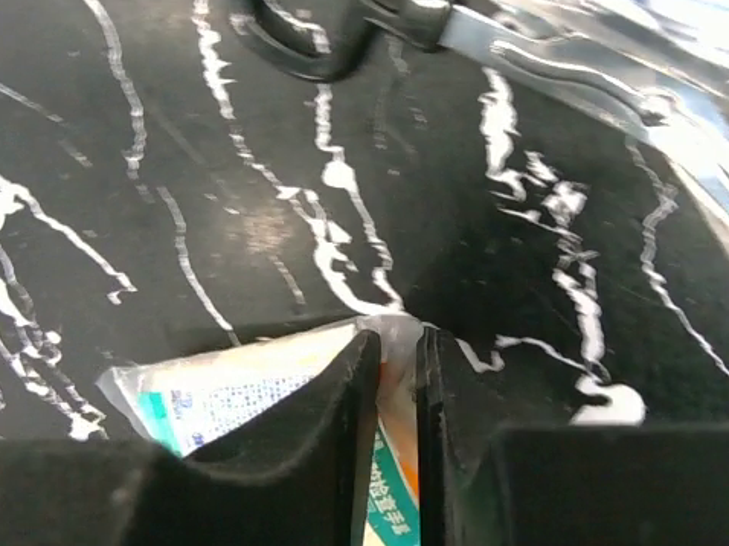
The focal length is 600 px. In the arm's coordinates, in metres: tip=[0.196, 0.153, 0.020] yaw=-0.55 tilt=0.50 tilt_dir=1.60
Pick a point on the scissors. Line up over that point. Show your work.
Scissors: at (662, 110)
Spot straight below the gripper: (409, 322)
Offset right in the image ≈ 0.053 m
Offset up in the image ≈ 0.058 m
Image right, in the arm's axes = (cos(yaw), sin(yaw)) = (cos(-0.55), sin(-0.55)) = (0.853, -0.523)
Image up, in the arm's axes = (-sin(yaw), cos(yaw)) = (0.523, 0.853)
Move = offset right * image right + offset up * image up = 0.053 * (0.853, -0.523) + 0.058 * (0.523, 0.853) = (0.076, 0.022) m
Target = tip + move = (0.196, 0.153) + (0.076, 0.022) = (0.272, 0.175) m
Distance to move = sqrt(0.076^2 + 0.022^2) = 0.079 m
Lined up before moving (within 0.02 m)? 0.079 >= 0.02, so no
